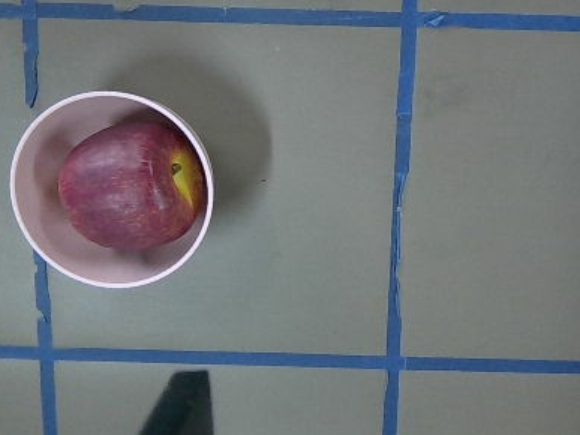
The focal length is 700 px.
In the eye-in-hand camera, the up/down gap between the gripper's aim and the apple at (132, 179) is 0.005 metres up.
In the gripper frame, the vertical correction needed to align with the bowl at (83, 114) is 0.040 metres up.
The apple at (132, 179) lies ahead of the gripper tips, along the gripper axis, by 0.246 metres.
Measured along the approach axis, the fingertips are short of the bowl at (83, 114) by 0.278 metres.
